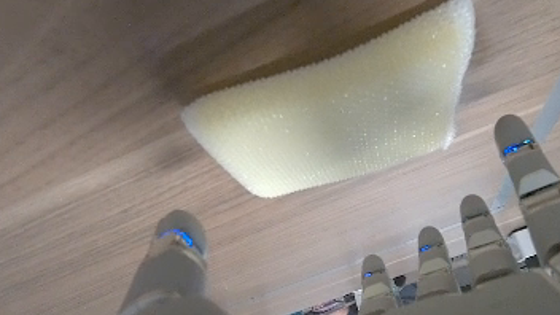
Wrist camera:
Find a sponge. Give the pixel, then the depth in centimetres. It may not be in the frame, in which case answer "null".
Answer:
(344,110), 13.7 centimeters
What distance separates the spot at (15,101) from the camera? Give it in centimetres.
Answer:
about 13.0 centimeters
